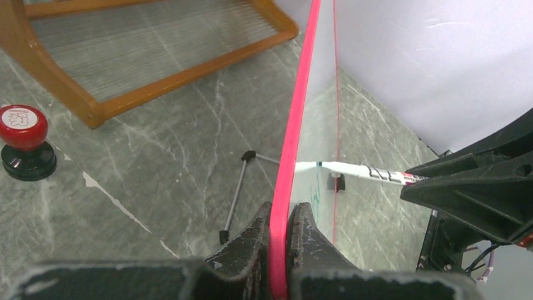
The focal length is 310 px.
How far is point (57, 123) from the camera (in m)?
0.341
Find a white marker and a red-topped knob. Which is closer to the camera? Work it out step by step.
White marker: at (396, 177), depth ≈ 22.5 cm
Red-topped knob: at (23, 123), depth ≈ 25.5 cm
Comparison: 22.5 < 25.5
Closer: white marker
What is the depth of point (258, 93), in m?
0.540
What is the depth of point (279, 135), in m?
0.514
